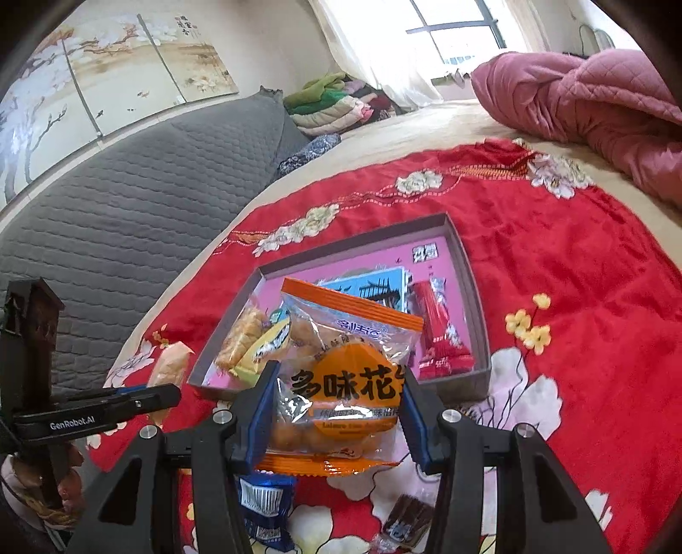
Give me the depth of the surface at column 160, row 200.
27.9in
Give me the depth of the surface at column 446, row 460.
2.4in
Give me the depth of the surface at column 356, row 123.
60.8in
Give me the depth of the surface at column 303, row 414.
3.7in
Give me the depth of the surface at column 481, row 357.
6.3in
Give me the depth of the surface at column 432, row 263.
11.1in
